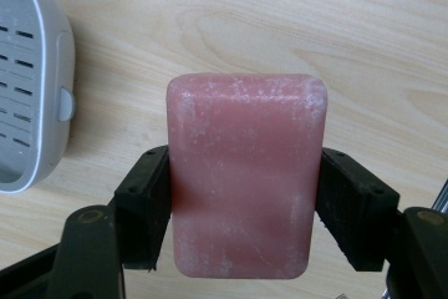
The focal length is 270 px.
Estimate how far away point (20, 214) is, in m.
0.231
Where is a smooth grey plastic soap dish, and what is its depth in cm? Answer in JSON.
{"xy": [14, 41], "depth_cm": 16.0}
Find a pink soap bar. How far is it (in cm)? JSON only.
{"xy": [247, 118], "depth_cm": 7.8}
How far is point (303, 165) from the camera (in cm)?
8.1
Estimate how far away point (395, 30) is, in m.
0.181
